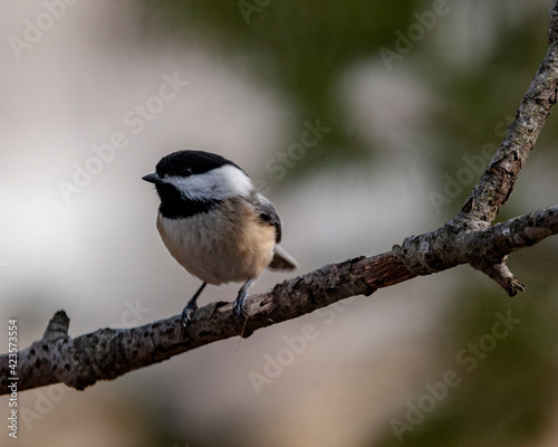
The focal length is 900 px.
In the depth comparison of the chickadee at 217,222 and the spot at 211,30, the closer one is the spot at 211,30.
The 3D distance between the chickadee at 217,222 and the spot at 211,30 comes to 10 cm.
The z-distance from the camera to the spot at 53,341 is 39 cm.
In camera coordinates, the spot at 469,122 has a depth of 38 cm.
From the viewpoint of this photo, the spot at 478,95 is 38 cm away.
